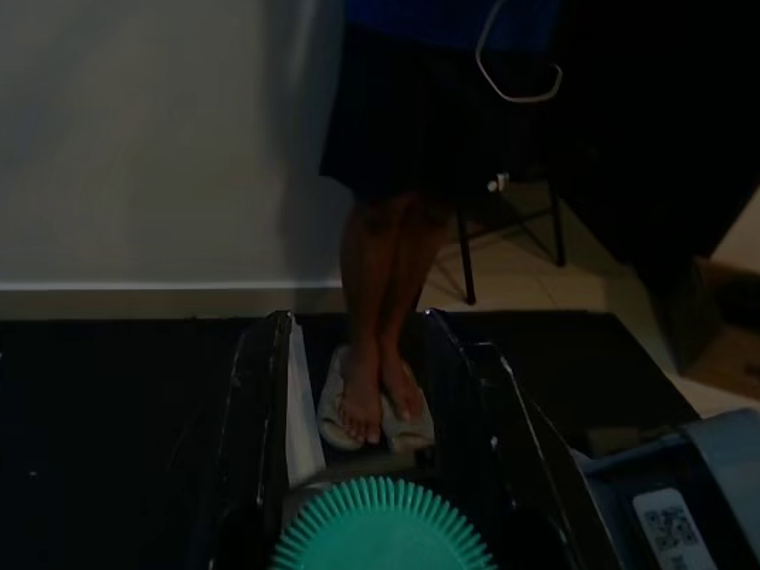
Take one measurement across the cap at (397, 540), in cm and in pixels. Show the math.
Actual span ≈ 2.5 cm
Endpoints: (280, 540), (481, 540)
Span in the image = 481 − 280 = 201 px
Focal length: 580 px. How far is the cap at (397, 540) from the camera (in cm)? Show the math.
Depth = focal length × actual span ÷ span in the image = 580 × 2.5 ÷ 201 = 7.2 cm
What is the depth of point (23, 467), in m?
1.07
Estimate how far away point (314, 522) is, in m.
0.07
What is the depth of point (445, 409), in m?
0.09
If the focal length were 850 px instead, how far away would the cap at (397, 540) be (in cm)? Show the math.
Depth = focal length × actual span ÷ span in the image = 850 × 2.5 ÷ 201 = 10.6 cm
